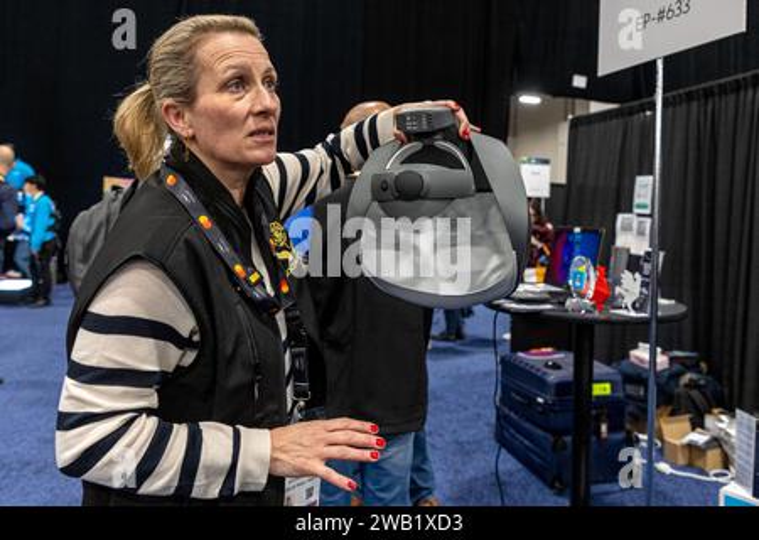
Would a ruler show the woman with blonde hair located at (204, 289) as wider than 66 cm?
no
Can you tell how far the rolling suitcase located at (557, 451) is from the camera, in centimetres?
325.4 cm from the camera.
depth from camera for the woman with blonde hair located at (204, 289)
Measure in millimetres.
Close to 1361 mm.
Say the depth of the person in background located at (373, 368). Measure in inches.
Estimated at 92.1 in.
